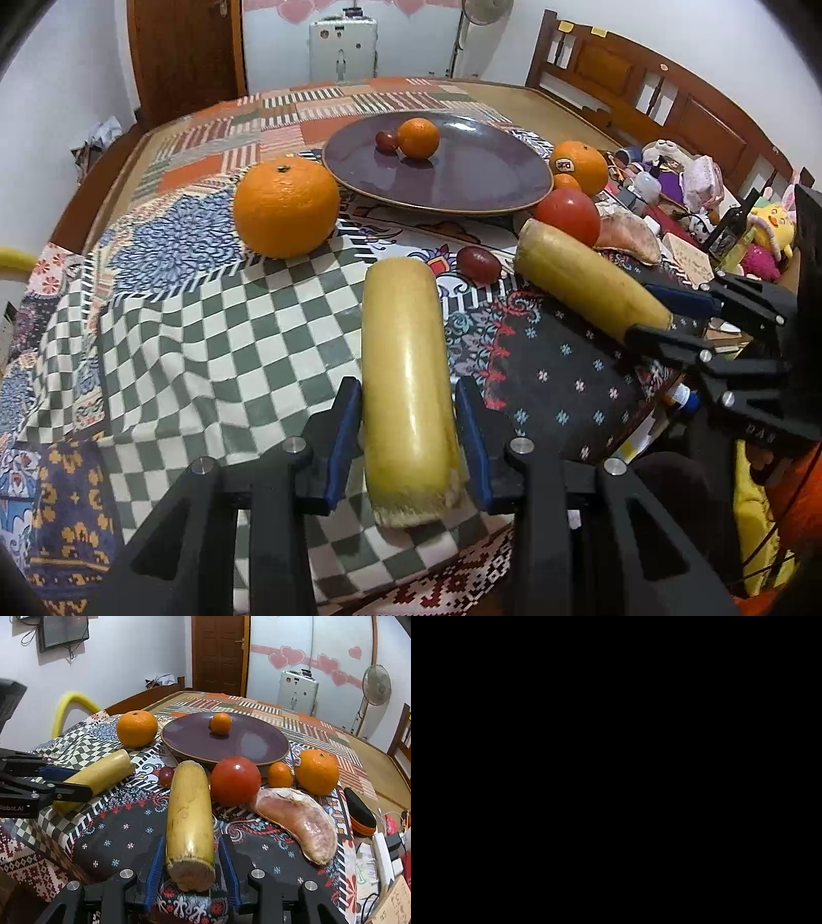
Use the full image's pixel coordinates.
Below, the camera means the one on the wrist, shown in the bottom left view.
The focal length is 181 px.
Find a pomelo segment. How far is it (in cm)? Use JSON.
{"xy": [297, 821], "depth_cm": 14.8}
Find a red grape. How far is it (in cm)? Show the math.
Position in the image: (166, 775)
Edges: (162, 786), (167, 766)
Apparent size = sqrt((167 - 162)**2 + (786 - 766)**2) = 21 px
Actual size ~ 2.4 cm
Distance from the camera = focal length * actual size / apparent size = 181 * 2.4 / 21 = 20.7 cm
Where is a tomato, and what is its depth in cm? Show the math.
Position in the image: (235, 780)
Edges: (232, 756), (238, 805)
Apparent size = sqrt((238 - 232)**2 + (805 - 756)**2) = 49 px
Actual size ~ 4.5 cm
Distance from the camera = focal length * actual size / apparent size = 181 * 4.5 / 49 = 16.6 cm
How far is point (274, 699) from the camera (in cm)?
169.6
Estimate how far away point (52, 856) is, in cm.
20.3
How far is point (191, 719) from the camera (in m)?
0.31
